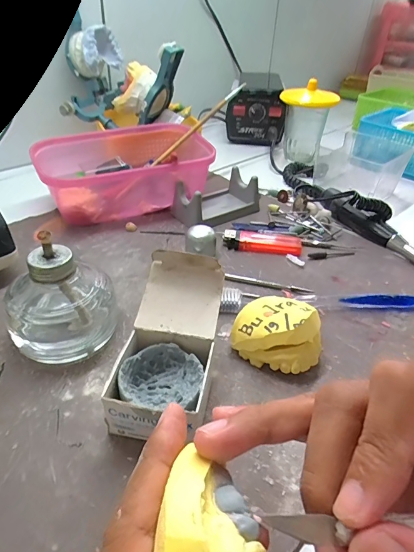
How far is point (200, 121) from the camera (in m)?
0.473
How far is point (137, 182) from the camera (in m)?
0.410
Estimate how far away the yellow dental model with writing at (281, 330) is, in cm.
27.1
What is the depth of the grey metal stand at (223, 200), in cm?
43.8
